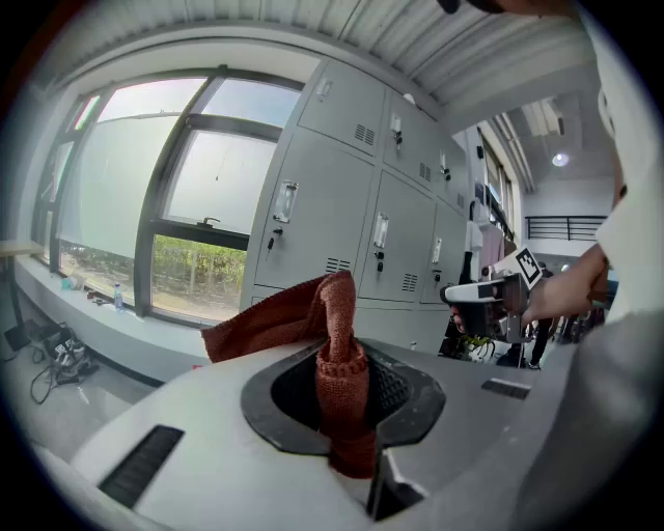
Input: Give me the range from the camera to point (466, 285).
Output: 19.0 cm
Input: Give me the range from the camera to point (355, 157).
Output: 41.6 cm
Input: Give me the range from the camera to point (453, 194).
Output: 60.7 cm
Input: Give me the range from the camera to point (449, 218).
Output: 60.1 cm
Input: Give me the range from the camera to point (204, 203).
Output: 80.4 cm
